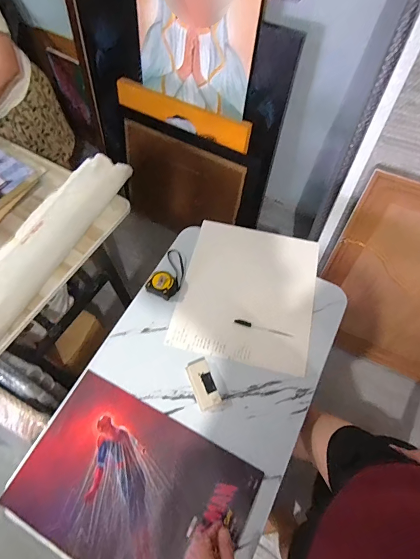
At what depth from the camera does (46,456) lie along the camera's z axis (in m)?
0.72

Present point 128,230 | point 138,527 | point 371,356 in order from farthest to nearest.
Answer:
1. point 128,230
2. point 371,356
3. point 138,527

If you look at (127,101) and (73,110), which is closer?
(127,101)

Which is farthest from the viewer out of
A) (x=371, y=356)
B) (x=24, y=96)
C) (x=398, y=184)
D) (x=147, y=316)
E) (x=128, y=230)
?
(x=128, y=230)

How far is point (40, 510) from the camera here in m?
0.68

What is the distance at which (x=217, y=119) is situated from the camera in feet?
4.28

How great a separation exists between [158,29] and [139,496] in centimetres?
143.5

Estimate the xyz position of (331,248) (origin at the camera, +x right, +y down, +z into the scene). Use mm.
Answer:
(442, -114, 1220)

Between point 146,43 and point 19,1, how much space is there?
910 millimetres

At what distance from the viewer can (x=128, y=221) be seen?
166.0cm

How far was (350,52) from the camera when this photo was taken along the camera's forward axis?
108.8 centimetres

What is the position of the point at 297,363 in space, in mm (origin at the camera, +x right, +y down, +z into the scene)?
(208, 201, 801)

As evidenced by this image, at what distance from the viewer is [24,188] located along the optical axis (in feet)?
3.09

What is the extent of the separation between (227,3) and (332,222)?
77.6 cm

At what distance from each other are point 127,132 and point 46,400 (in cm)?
115.8

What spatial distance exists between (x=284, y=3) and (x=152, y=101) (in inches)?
23.21

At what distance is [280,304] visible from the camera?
2.855ft

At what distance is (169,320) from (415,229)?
826mm

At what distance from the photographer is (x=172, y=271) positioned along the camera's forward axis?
36.27 inches

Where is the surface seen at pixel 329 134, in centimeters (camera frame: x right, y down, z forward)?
(49.1, -59.5, 137.3)

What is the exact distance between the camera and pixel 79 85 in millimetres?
1768

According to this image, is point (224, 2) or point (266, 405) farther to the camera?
point (224, 2)
